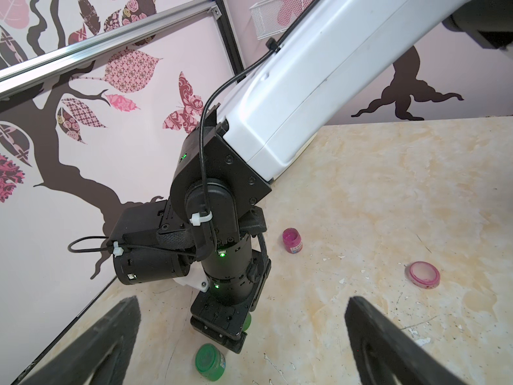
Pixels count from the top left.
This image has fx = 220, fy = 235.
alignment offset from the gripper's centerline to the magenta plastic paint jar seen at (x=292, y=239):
0.100 meters right / 0.179 meters down
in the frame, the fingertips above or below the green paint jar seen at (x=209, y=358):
Above
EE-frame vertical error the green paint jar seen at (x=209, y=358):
0.242 meters down
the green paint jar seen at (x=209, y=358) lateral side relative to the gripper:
Left
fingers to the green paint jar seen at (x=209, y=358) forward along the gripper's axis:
0.104 meters
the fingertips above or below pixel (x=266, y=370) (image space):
Above
